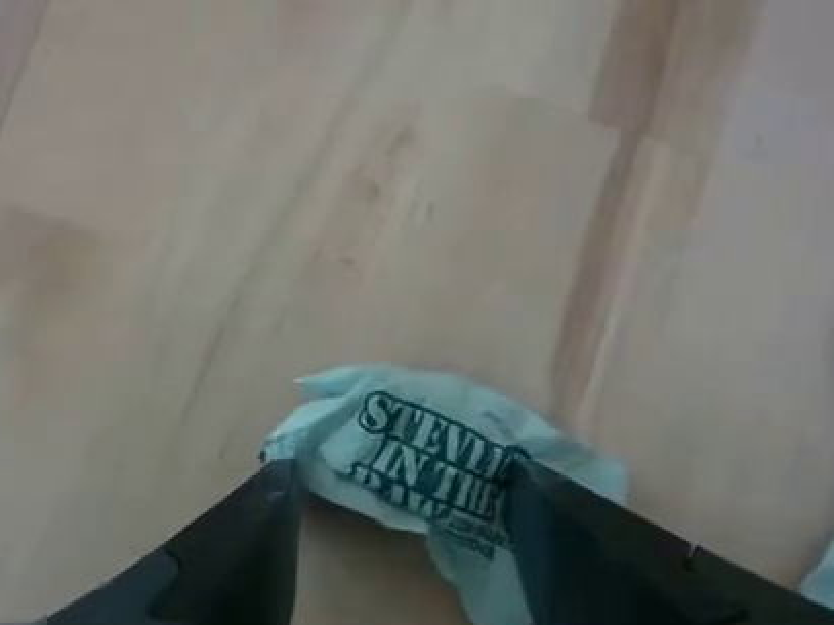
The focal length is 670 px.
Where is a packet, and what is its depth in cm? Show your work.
Location: (435, 462)
Edge pixels: (396, 529), (496, 392)
Size in the image = √((496 − 396)² + (529 − 392)²) = 170 px
Physical size ≈ 2.6 cm
Depth = focal length × physical size / size in the image = 670 × 2.6 / 170 = 10.2 cm
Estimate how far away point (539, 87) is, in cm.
11.1
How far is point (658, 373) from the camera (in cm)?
10.7
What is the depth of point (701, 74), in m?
0.110
